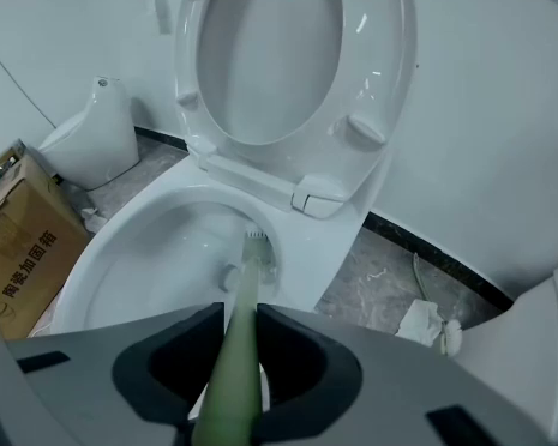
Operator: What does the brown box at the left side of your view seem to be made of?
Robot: It seems to be made of cardboard.
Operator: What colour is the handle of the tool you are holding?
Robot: Pale green
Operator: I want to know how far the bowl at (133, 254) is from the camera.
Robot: 11.0 inches
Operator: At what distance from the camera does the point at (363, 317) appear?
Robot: 22.3 inches
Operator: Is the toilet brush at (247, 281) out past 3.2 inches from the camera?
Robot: yes
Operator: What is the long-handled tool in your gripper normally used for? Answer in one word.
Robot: Cleaning
